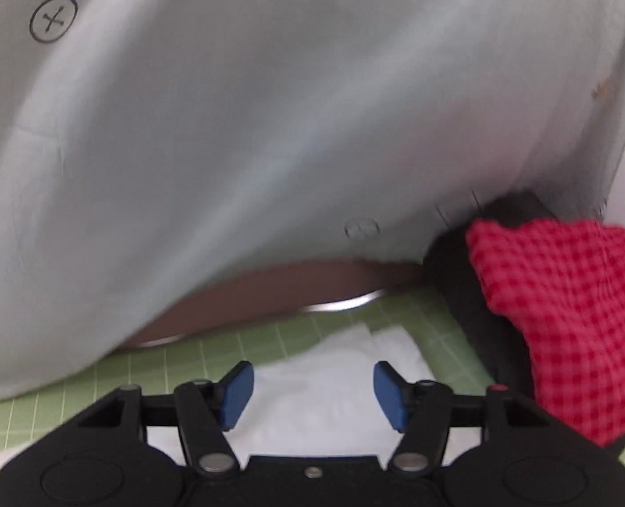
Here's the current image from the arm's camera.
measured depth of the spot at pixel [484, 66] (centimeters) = 17.1
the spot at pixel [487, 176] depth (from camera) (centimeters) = 25.8
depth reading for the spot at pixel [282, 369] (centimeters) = 27.0
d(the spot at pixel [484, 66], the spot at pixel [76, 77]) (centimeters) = 23.3
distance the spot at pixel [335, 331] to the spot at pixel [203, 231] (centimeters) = 17.8
